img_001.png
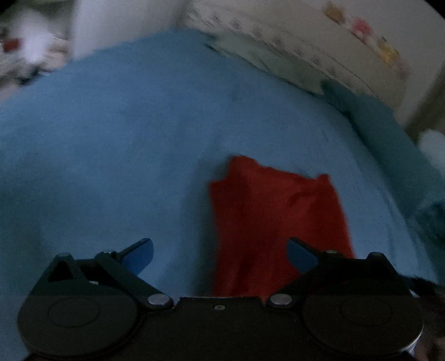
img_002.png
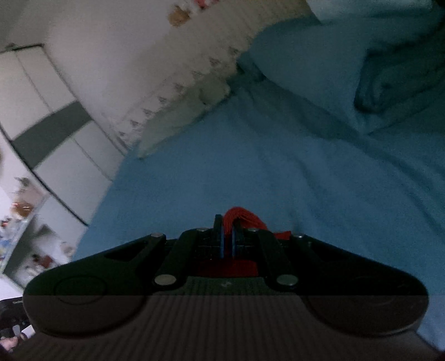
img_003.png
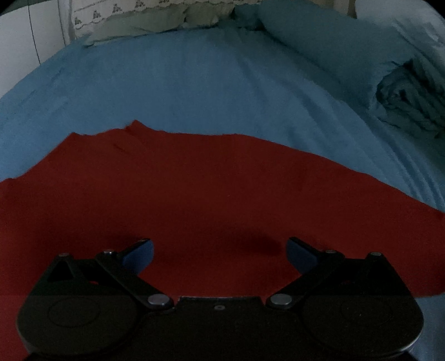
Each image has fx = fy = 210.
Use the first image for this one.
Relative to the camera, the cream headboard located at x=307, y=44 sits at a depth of 110.2 cm.
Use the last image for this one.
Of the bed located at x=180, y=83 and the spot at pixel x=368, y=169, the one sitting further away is the bed located at x=180, y=83.
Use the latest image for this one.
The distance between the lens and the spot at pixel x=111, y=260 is 8.4 cm.
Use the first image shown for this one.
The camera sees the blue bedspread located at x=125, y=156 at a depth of 27.1 cm.
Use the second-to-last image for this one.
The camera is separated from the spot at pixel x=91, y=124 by 150.5 cm.
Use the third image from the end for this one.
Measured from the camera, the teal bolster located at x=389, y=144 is 65.1 cm away.
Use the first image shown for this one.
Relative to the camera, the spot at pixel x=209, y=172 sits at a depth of 31.2 cm.
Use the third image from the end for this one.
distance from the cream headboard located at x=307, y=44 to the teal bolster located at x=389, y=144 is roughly 98.0 cm
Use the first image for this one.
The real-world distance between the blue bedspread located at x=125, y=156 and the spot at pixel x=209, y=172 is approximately 12.8 cm.
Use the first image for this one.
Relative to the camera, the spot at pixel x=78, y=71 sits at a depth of 34.8 cm.
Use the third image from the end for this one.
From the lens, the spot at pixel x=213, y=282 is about 20.9 cm away.
